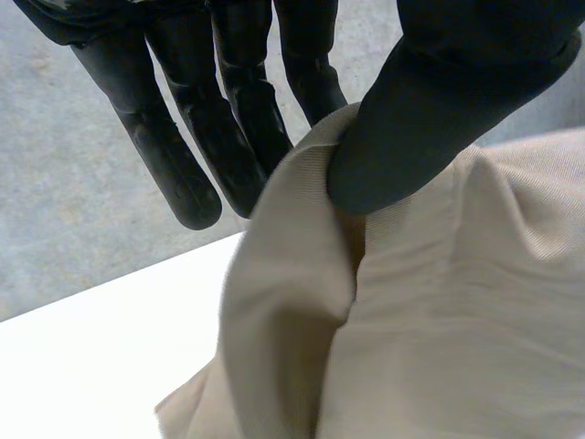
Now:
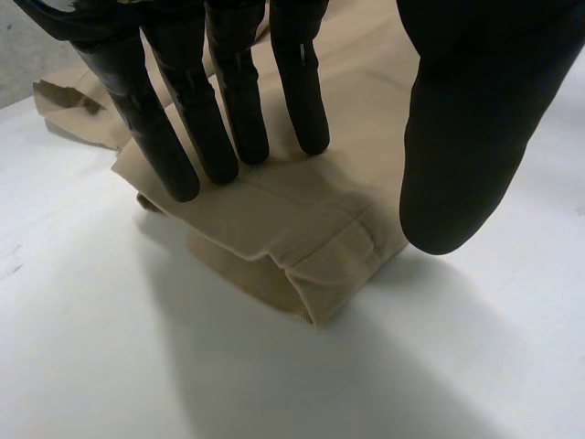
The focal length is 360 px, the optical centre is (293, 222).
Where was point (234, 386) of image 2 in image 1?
out of view
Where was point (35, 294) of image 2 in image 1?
out of view
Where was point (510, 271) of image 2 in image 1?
out of view
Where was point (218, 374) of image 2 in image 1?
out of view
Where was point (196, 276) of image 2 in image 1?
out of view
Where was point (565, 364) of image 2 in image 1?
out of view
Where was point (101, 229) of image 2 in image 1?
out of view
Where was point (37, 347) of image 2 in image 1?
out of view
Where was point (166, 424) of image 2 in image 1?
out of view
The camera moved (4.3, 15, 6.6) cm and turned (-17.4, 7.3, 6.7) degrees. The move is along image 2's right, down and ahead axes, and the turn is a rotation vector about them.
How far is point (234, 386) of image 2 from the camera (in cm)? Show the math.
Match in image 1: out of view, so can't triangulate
Depth ~ 11.5 cm
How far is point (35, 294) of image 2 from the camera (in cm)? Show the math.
Match in image 1: out of view, so can't triangulate
Depth ~ 17.0 cm
